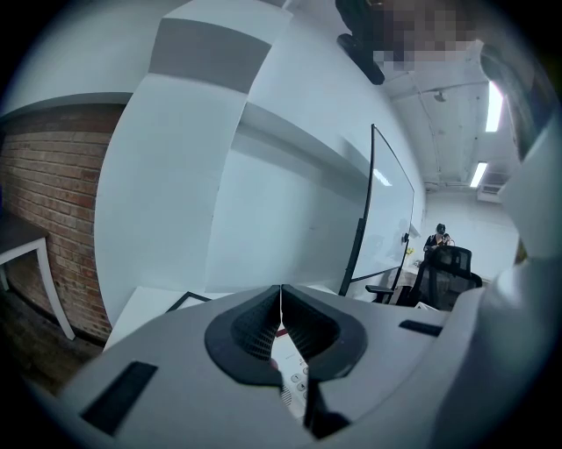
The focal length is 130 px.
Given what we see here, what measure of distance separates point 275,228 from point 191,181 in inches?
18.00

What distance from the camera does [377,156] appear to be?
1.958 feet

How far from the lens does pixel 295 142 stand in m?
0.63

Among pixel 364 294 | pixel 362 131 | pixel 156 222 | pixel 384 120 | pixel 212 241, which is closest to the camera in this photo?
pixel 156 222

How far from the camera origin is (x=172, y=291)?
0.33 metres

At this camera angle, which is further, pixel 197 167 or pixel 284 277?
pixel 284 277

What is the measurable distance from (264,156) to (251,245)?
1.477 feet

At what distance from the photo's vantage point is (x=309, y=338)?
0.219ft

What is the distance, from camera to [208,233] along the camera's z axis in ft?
1.24

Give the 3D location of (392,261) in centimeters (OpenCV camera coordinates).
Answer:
(98.0, 34.7, 93.6)

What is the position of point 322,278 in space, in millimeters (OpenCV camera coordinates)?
(331, 440, 964)

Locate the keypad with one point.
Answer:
(293, 379)

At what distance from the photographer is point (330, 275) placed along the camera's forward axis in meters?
1.01

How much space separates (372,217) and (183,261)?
33.38 inches

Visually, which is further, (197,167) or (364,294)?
(364,294)

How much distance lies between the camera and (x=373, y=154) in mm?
575

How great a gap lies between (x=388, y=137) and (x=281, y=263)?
5.458 ft

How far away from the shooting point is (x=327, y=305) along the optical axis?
0.07 meters
